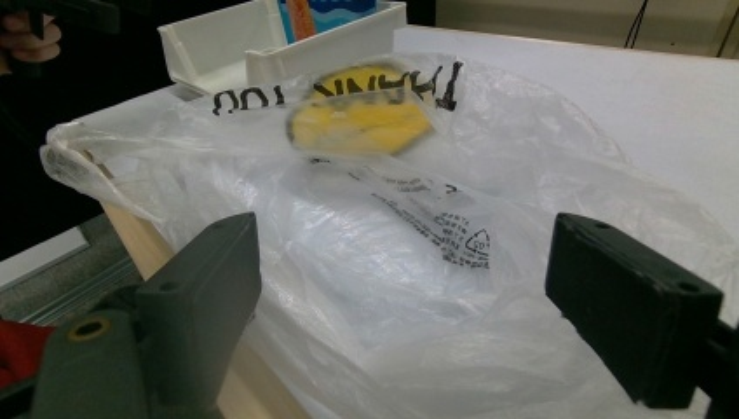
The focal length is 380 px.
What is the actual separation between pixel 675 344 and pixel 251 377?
0.599ft

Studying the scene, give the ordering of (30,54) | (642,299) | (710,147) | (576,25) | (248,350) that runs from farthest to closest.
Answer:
1. (576,25)
2. (30,54)
3. (710,147)
4. (248,350)
5. (642,299)

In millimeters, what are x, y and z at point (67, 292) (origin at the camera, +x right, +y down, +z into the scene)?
(-1016, 281, 1266)

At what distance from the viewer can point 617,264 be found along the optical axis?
0.071m

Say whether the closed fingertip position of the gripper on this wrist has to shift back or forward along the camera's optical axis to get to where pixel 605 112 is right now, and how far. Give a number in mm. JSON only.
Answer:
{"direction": "forward", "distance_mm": 223}

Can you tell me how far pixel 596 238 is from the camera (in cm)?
8.0

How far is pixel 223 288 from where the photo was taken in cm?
7.5

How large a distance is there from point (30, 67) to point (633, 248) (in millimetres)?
538

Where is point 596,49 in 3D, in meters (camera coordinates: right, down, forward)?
(0.270, -0.188, 0.444)

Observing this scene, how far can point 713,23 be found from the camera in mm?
1130

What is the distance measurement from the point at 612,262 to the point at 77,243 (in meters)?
1.765

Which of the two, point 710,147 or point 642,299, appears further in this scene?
point 710,147

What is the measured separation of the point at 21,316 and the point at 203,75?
1.206m

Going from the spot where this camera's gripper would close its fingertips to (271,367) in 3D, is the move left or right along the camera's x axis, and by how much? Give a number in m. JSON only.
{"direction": "left", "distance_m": 0.058}

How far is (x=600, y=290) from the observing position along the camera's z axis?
0.254 feet

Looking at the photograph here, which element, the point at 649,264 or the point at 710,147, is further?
the point at 710,147

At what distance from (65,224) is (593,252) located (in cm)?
166.5

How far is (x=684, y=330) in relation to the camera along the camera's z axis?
6.0cm

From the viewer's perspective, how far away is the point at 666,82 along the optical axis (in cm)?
36.1

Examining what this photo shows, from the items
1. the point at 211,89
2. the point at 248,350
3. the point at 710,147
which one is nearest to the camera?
the point at 248,350

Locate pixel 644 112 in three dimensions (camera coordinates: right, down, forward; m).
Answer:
(0.239, -0.084, 0.327)

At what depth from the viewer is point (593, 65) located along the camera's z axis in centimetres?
41.4

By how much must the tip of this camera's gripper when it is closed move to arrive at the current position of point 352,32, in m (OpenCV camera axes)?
(-0.025, -0.188, 0.276)

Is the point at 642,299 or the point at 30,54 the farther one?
the point at 30,54

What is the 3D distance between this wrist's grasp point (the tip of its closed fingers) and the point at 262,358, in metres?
0.126

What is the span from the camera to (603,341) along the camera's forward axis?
77 mm

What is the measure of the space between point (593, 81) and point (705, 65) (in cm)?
10.8
